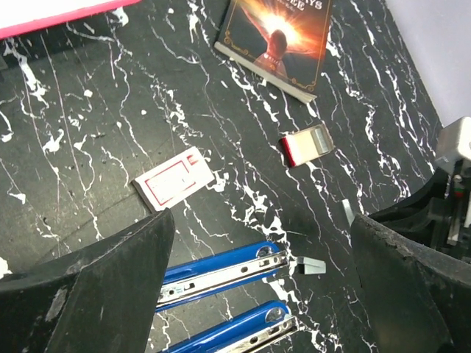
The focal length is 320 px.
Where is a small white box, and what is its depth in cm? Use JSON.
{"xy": [171, 182], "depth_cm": 29.5}
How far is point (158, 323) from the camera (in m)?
0.275
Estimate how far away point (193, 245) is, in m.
0.307
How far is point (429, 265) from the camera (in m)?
0.083
